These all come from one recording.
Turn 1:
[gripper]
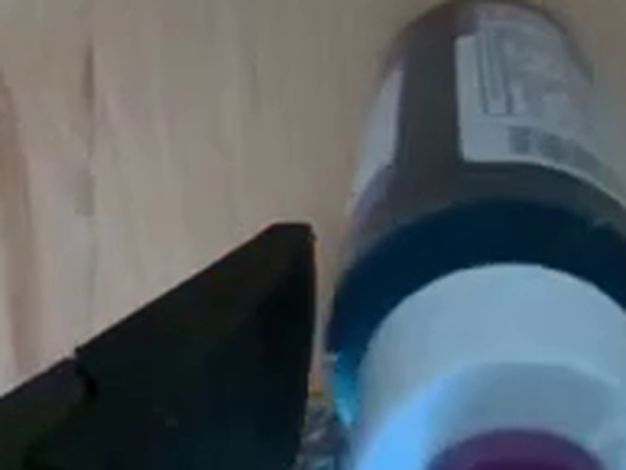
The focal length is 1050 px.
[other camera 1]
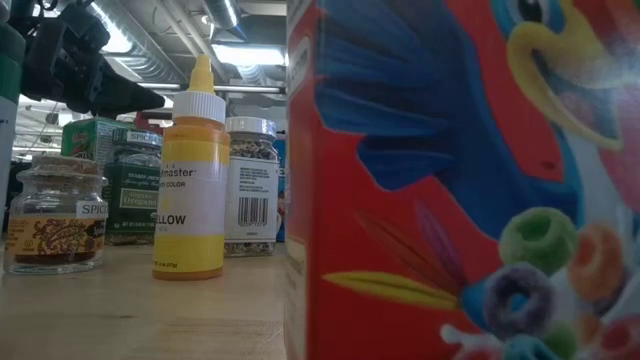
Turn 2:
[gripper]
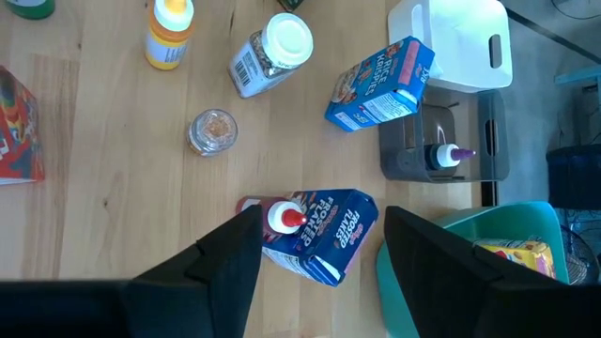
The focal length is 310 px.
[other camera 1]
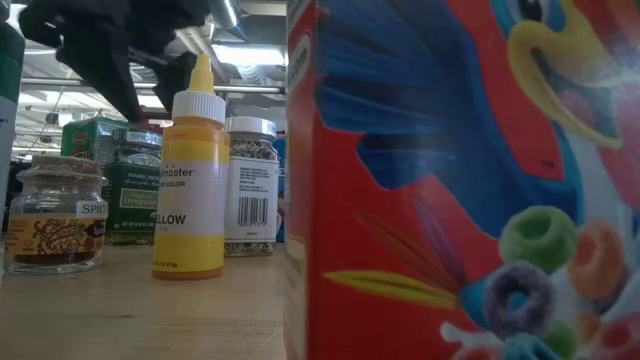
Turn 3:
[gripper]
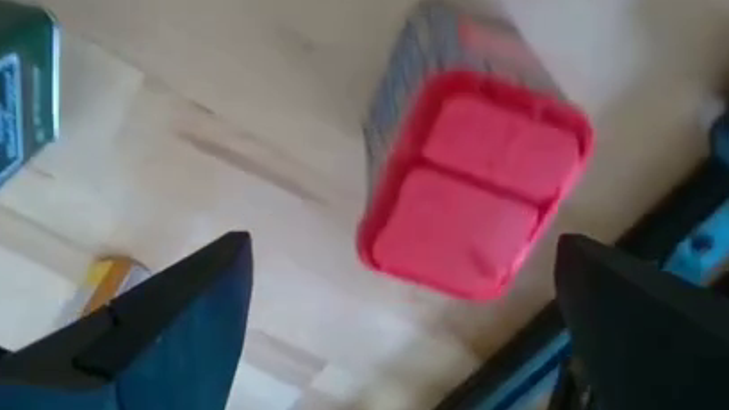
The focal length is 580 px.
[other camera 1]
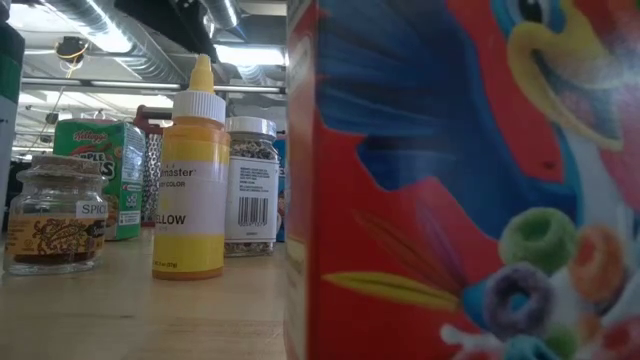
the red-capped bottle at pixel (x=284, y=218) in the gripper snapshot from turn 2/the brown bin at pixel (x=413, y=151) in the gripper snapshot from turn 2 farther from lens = brown bin
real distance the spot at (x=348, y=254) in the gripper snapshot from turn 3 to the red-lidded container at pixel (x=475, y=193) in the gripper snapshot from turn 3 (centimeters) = 12
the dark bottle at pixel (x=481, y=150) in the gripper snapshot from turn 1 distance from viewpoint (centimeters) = 10
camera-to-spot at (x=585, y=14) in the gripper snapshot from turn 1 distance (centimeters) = 16
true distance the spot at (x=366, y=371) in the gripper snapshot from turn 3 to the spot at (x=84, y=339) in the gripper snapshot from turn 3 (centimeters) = 26
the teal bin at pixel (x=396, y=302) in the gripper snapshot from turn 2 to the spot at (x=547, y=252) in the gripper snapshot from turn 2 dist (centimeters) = 22
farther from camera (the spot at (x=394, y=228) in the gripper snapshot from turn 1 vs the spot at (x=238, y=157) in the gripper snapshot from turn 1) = spot at (x=238, y=157) in the gripper snapshot from turn 1
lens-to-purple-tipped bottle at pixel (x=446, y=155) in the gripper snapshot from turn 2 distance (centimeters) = 37
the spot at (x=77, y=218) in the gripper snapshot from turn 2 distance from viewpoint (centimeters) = 27
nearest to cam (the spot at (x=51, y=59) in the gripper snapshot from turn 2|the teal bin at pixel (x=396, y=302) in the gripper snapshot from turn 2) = spot at (x=51, y=59) in the gripper snapshot from turn 2
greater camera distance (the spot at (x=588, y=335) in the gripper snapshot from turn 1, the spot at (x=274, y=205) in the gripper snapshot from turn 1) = spot at (x=274, y=205) in the gripper snapshot from turn 1
